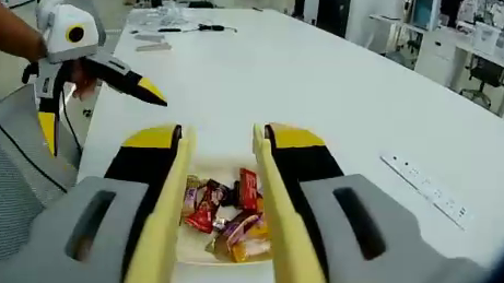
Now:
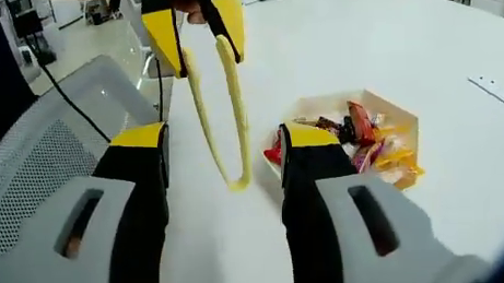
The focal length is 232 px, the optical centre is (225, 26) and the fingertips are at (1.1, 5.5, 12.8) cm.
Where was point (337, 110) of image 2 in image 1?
[229, 174]
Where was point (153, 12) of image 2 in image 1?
[44, 112]
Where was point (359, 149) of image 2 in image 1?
[238, 215]
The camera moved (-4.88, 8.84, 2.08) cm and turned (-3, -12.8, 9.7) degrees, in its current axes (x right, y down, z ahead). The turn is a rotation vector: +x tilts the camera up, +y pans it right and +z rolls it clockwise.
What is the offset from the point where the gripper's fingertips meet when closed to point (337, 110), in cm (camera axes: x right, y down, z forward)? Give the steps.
In image 1: (229, 174)
Lens distortion: too large to triangulate
Depth ≈ 31.3 cm
Right of the camera ≈ 17.4 cm
Down from the camera ≈ 13.1 cm
Offset = (right, down, depth) − fingertips = (17.4, 13.1, 31.3) − (1.1, 5.5, 12.8) = (16.3, 7.6, 18.5) cm
Would closing now pinch that exact spot? no
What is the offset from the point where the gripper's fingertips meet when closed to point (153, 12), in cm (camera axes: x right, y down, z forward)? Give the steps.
In image 1: (44, 112)
Lens distortion: too large to triangulate
Depth ≈ 14.6 cm
Right of the camera ≈ -4.7 cm
Down from the camera ≈ -0.9 cm
Offset = (right, down, depth) − fingertips = (-4.7, -0.9, 14.6) − (1.1, 5.5, 12.8) = (-5.8, -6.4, 1.8) cm
Would closing now pinch that exact spot? no
